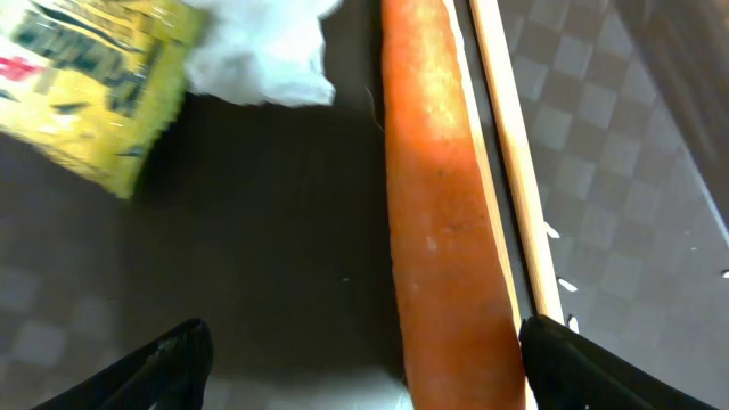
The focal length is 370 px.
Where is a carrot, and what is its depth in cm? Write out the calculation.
Pixel: (464, 371)
Endpoints: (388, 212), (484, 200)
Size in the image = √((484 − 388)² + (212 − 200)²) = 97 px
Actual size ≈ 2.5 cm
Depth = focal length × actual size ÷ size in the image = 370 × 2.5 ÷ 97 = 9.5 cm
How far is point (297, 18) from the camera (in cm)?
9.9
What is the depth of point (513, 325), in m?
0.091
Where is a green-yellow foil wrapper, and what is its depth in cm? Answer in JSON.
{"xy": [95, 51], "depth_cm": 10.5}
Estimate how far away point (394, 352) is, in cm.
11.2
